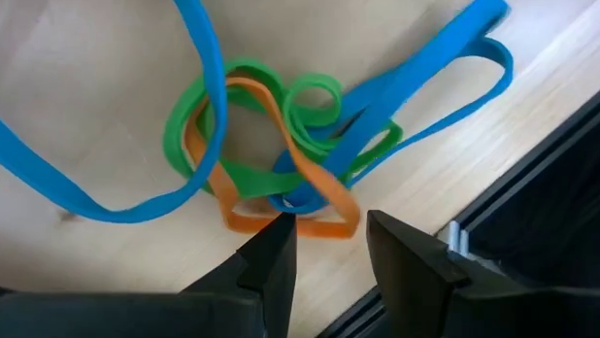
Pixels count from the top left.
The z-distance from the camera to the black frame rail at (536, 170) is 0.143 m.
Measured from the camera, the spot at (128, 279) sits behind the spot at (268, 63) by 0.024 m.
Measured in 3D, the distance from the black frame rail at (536, 170) to the spot at (250, 22) is 0.142 m.
The spot at (250, 22) lies at roughly 0.075 m from the camera.
Comparing the spot at (485, 182) and the spot at (75, 28), the more distant object is the spot at (485, 182).
